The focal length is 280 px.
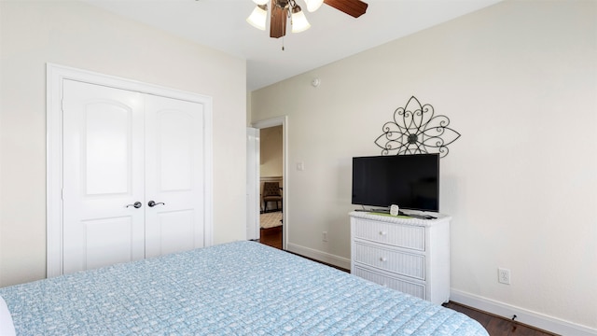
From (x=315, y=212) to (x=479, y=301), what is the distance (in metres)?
1.98

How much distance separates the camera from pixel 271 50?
3182 mm

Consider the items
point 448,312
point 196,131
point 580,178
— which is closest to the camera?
point 448,312

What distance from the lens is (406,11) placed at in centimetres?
241

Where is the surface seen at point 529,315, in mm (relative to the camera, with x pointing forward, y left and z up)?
(2152, -1760, -1120)

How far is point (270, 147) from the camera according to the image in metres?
8.23

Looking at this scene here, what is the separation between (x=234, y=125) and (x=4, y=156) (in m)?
1.89

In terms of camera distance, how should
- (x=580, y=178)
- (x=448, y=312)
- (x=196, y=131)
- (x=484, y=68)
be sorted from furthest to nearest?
(x=196, y=131) > (x=484, y=68) > (x=580, y=178) > (x=448, y=312)

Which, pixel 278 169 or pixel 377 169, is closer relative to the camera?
pixel 377 169

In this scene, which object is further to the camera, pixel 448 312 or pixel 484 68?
pixel 484 68

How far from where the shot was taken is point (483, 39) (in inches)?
93.7

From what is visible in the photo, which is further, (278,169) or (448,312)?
(278,169)

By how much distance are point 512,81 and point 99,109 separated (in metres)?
3.36

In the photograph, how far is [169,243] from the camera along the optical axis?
274 centimetres

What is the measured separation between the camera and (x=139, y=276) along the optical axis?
1469 millimetres

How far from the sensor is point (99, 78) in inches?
91.8

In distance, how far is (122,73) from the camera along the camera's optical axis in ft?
8.06

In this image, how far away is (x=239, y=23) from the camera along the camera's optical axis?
261 centimetres

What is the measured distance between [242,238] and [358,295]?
2.27 meters

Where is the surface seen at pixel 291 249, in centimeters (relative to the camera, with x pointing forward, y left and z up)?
(413, 10, -119)

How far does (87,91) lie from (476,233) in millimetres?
3448

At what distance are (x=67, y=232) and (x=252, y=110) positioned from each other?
3135 millimetres

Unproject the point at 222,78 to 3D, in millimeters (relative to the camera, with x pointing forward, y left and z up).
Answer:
(3172, 854, 1001)
